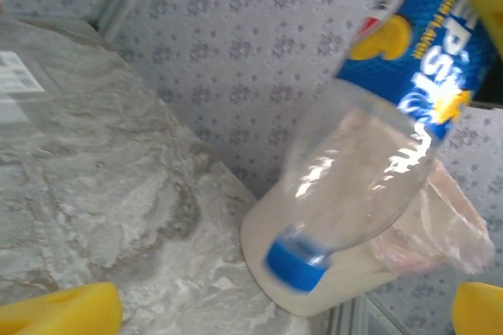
[INFO] gripper advance to level with the blue label: 78 mm.
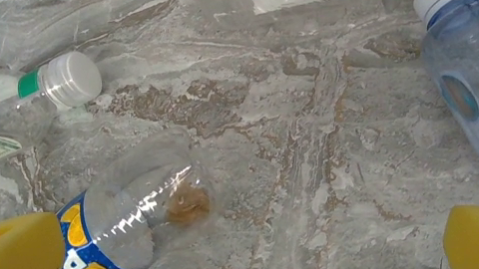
[INFO] gripper advance to level with the bottle at pixel (1, 111): 185 mm.
